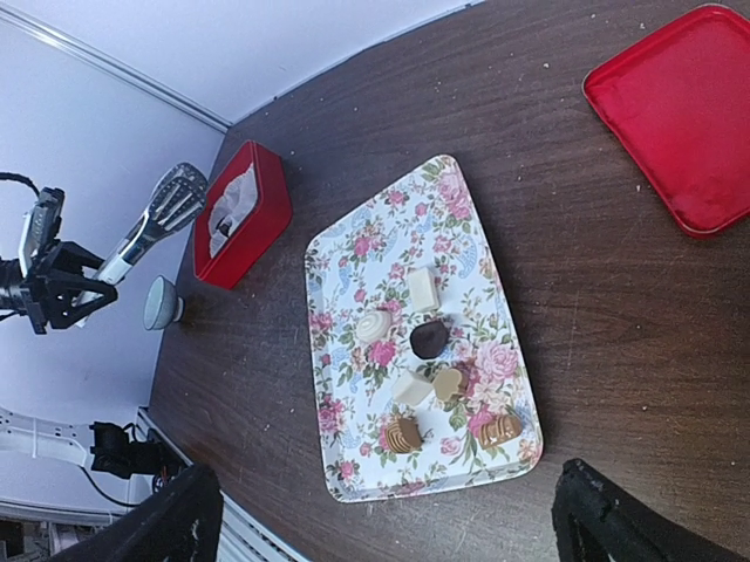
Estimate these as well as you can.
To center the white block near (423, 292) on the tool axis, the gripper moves 34 mm right and 59 mm down.
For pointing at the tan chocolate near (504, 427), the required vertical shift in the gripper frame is down.
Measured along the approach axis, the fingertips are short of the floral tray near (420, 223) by 312 mm.
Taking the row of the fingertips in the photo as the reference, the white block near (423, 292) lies above it.
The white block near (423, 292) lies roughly 251 mm from the fingertips.
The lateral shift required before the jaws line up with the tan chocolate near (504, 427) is 83 mm right.
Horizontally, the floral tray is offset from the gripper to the right.
